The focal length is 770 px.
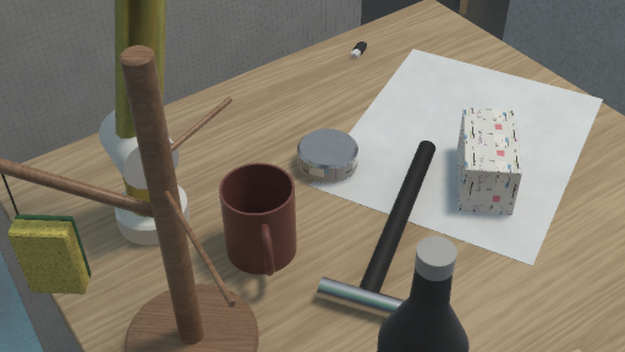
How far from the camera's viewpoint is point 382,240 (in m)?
0.959

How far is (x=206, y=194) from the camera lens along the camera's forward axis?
105.5 cm

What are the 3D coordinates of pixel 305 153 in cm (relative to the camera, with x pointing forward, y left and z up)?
(106.2, 1.1, 3.1)

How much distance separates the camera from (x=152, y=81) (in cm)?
61.9

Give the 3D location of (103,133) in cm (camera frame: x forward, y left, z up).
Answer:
(92.4, 25.3, 5.1)

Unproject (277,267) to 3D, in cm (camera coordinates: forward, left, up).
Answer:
(95.0, 4.4, -11.2)

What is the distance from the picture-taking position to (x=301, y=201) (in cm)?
104.5

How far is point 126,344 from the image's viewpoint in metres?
0.862

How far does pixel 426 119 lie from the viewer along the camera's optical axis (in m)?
1.169

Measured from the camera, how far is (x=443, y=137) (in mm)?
1137

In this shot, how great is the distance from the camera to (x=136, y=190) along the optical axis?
0.945m

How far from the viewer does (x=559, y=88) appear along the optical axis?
4.004ft
